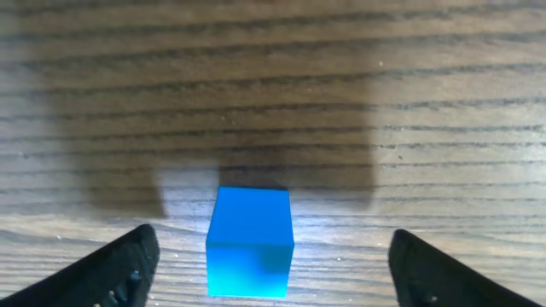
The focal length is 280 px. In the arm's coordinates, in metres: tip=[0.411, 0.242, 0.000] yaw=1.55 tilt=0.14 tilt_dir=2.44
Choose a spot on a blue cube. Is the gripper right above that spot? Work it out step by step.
Blue cube: pixel (252, 243)
Where the gripper would land: (274, 239)
Gap right in the image ≈ -0.006 m
Gap up in the image ≈ 0.011 m
Image right, in the arm's axes = (cos(yaw), sin(yaw)) = (cos(1.55), sin(1.55)) = (0.021, 1.000)
Image up, in the arm's axes = (-sin(yaw), cos(yaw)) = (-1.000, 0.021)
Move = gap right × image right + gap up × image up = -0.006 × (0.021, 1.000) + 0.011 × (-1.000, 0.021) = (-0.011, -0.006) m
Goal = tip + move = (0.411, 0.242) + (-0.011, -0.006) = (0.400, 0.236) m
Distance to move = √((-0.011)² + (-0.006)²) = 0.013 m
Lined up (within 0.02 m)? 0.013 < 0.02, so yes
